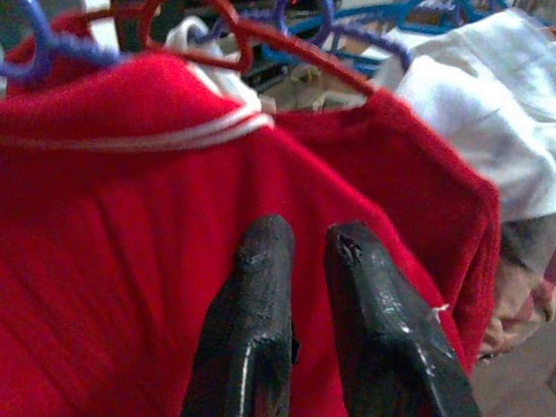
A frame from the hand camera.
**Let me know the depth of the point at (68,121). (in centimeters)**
13.4

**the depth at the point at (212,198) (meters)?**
0.163

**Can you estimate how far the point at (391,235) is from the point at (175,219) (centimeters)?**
10.0

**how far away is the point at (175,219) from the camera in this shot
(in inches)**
6.6

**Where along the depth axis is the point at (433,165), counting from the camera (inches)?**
6.5

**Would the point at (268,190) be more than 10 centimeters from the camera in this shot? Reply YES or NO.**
YES

